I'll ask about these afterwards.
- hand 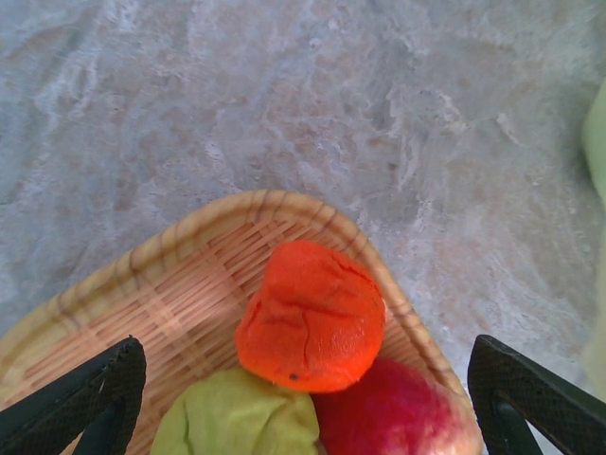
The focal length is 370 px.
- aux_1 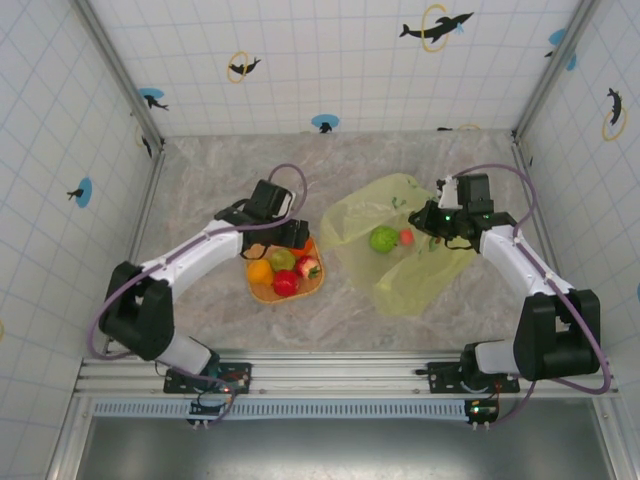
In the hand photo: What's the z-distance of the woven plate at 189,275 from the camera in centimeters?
Roughly 17 cm.
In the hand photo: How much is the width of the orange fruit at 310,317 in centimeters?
About 5 cm, judging by the image.
